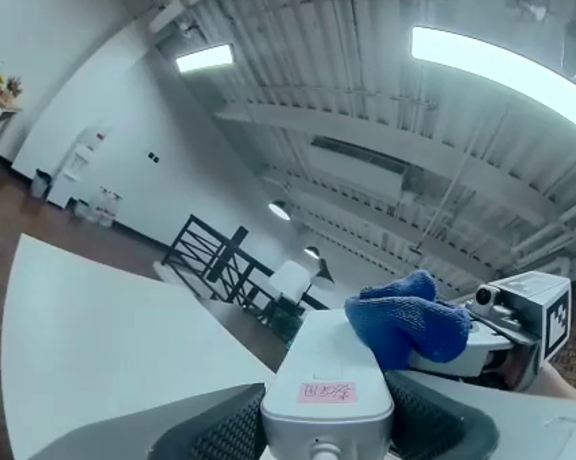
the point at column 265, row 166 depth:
5.06 meters
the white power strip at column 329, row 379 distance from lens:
0.07 meters
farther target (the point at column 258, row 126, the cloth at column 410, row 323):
the point at column 258, row 126
